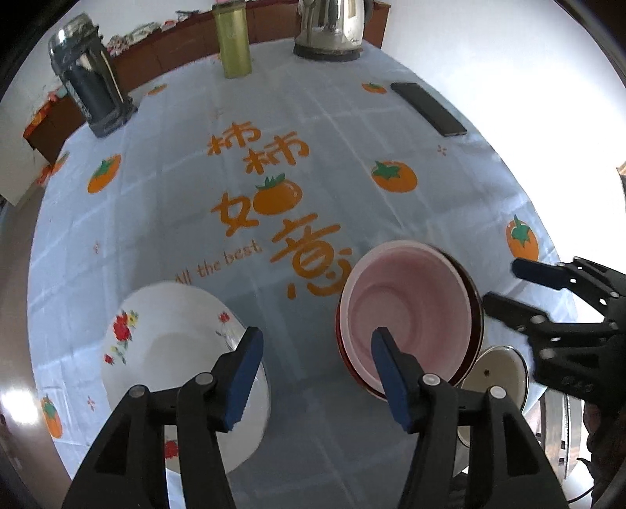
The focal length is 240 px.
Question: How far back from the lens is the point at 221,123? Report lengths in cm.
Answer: 30 centimetres

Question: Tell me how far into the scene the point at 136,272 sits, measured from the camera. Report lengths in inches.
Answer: 9 inches

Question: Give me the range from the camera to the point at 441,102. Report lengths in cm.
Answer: 35 centimetres

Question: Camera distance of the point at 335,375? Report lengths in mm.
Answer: 206 millimetres

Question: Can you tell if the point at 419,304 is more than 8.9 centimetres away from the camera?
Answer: Yes

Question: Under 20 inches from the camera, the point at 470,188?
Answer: Yes

